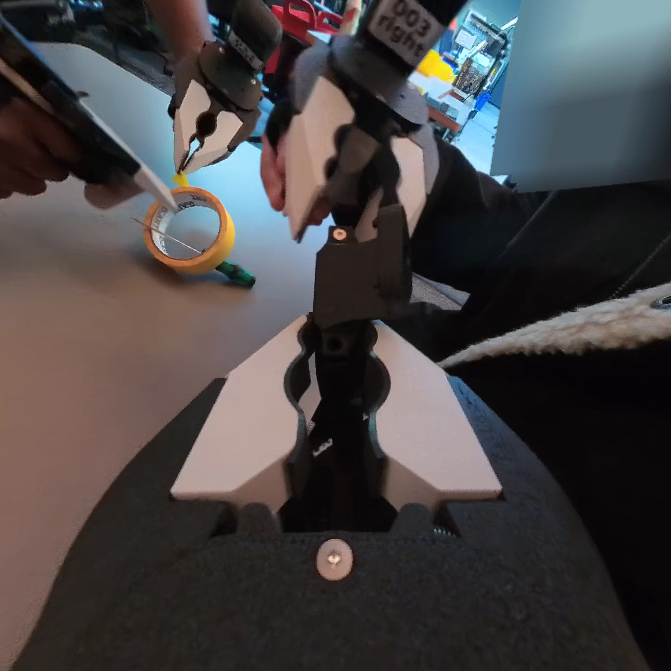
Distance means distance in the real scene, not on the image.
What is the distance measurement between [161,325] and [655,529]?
388 millimetres

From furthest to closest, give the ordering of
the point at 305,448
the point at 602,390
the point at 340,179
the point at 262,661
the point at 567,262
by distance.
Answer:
the point at 567,262
the point at 340,179
the point at 602,390
the point at 305,448
the point at 262,661

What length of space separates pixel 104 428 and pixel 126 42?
3462 mm

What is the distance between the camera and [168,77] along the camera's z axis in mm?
2377

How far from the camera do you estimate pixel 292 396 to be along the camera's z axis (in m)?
0.088

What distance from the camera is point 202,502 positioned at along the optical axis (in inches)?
2.42

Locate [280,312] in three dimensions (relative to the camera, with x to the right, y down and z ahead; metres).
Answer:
(-0.068, -0.027, 0.391)

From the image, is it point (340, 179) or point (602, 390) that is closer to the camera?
point (602, 390)

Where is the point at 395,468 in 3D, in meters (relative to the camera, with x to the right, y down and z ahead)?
(0.014, 0.030, 0.068)

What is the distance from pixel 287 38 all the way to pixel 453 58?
2147 millimetres

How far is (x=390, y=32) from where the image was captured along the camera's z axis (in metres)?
0.198

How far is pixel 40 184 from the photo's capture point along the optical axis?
25.4 cm

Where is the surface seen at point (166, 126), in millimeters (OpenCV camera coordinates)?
(-302, -372, 575)

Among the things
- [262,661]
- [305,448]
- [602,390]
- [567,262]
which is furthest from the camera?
[567,262]

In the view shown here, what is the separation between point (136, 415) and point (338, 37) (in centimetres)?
30.6

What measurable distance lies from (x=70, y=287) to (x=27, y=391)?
116mm

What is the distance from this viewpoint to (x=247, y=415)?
0.264 feet

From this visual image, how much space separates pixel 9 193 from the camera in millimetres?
255

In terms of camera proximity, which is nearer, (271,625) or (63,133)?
(271,625)

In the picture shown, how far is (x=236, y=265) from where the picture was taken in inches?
14.91

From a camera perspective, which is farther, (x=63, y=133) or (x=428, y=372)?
(x=63, y=133)

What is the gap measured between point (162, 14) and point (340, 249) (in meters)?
0.458

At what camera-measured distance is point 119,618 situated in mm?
43
